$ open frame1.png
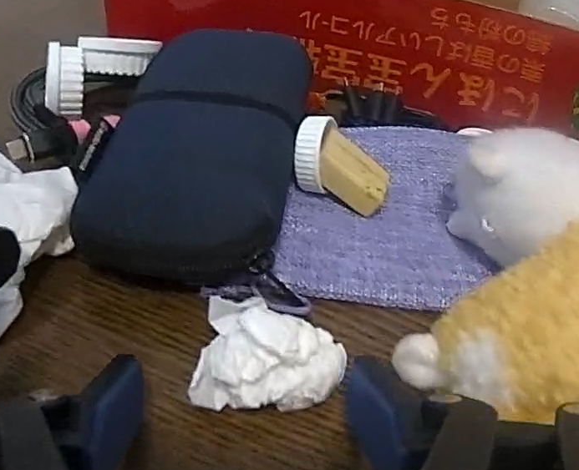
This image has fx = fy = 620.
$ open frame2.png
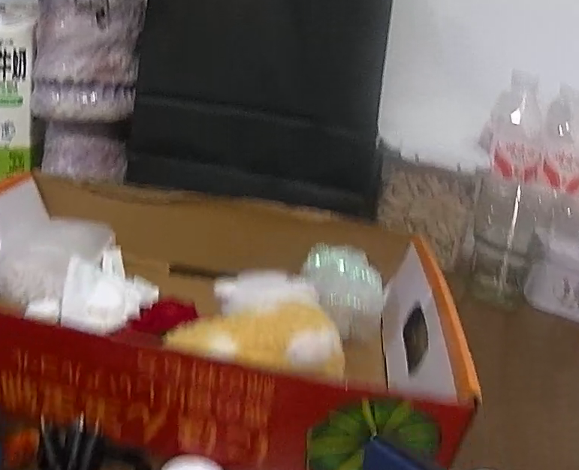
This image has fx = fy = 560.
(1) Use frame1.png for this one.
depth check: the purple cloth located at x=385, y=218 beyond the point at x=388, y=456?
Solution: Yes.
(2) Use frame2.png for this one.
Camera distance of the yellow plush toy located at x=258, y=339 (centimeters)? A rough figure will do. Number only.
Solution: 27
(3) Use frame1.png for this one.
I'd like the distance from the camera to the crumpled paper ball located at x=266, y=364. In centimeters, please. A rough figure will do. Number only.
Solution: 17
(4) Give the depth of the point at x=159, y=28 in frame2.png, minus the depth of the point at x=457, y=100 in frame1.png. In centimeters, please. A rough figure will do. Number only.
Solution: 25
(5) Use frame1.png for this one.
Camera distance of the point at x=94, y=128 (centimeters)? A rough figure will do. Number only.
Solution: 24
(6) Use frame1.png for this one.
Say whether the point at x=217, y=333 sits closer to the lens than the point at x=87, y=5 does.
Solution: Yes.
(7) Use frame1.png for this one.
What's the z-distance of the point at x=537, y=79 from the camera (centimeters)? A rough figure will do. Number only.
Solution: 28
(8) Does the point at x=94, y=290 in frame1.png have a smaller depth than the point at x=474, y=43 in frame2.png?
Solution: Yes.
